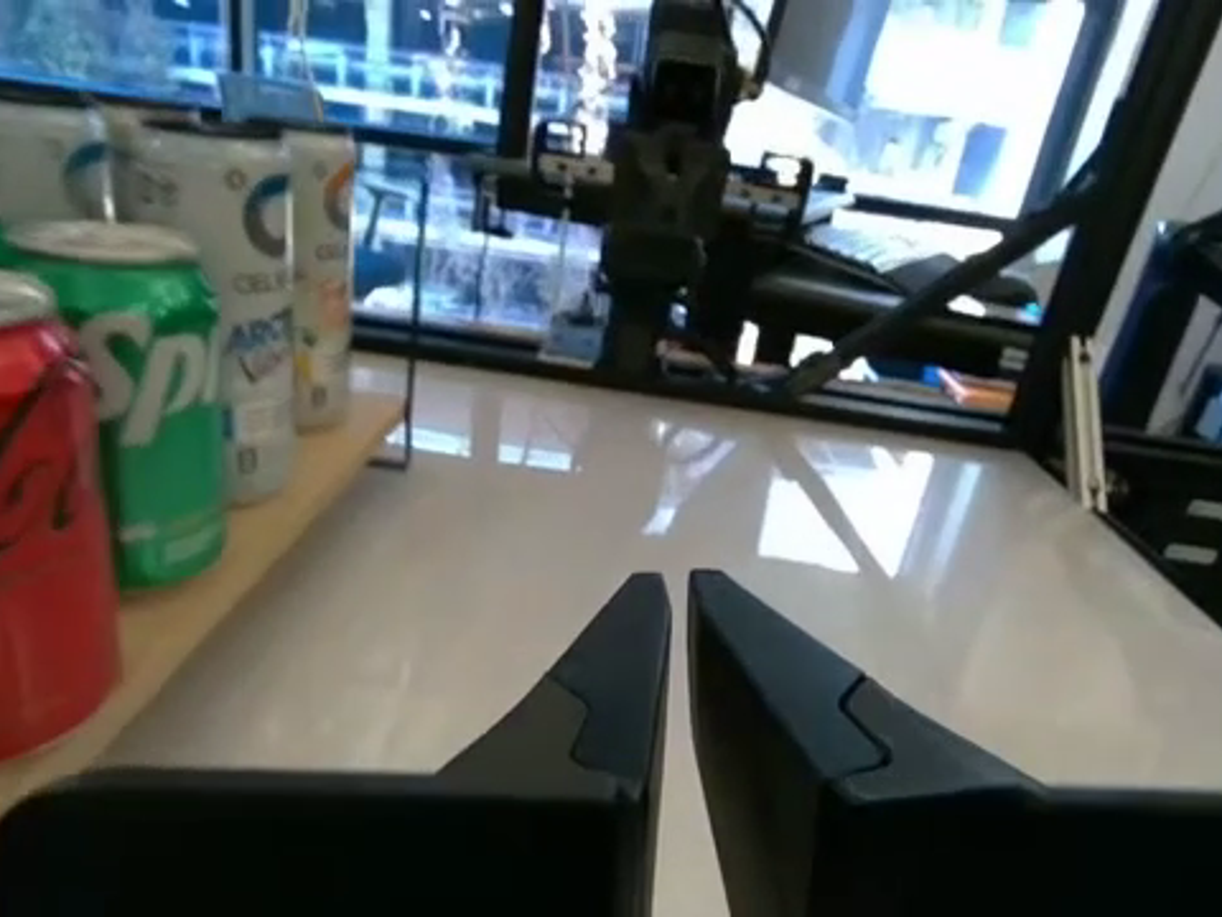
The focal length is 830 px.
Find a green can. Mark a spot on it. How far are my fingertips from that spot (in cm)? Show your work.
Where the fingertips would meet: pixel (651, 610), depth ≈ 11.0 cm
Green can: pixel (118, 268), depth ≈ 24.7 cm
Ahead = object depth - fingertip depth = 24.7 - 11.0 = 13.7 cm
Right of the fingertips ≈ -14.8 cm
Down from the fingertips ≈ -7.9 cm
Straight-line distance = sqrt(ahead^2 + right^2 + down^2) = sqrt(13.7^2 + (-14.8)^2 + (-7.9)^2) = 21.7 cm
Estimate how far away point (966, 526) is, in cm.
56.8
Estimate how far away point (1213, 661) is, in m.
0.450
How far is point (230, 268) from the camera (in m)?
0.314
